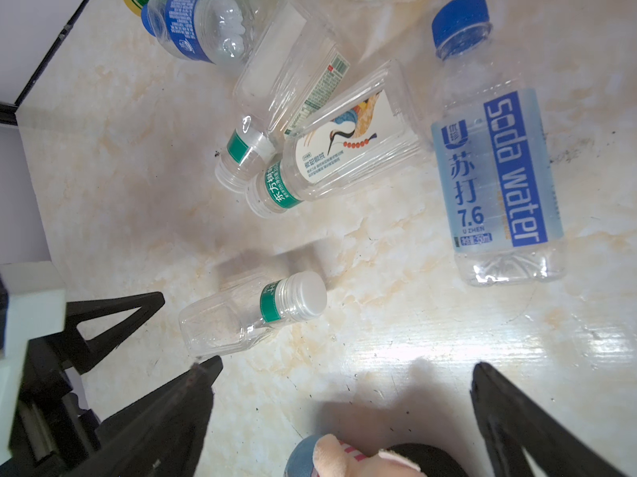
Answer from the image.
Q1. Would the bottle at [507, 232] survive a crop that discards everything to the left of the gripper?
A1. yes

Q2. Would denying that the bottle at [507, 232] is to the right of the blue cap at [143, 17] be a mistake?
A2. yes

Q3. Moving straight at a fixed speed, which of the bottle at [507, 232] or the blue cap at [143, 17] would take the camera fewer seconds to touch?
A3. the bottle

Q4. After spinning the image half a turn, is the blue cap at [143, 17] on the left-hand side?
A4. no

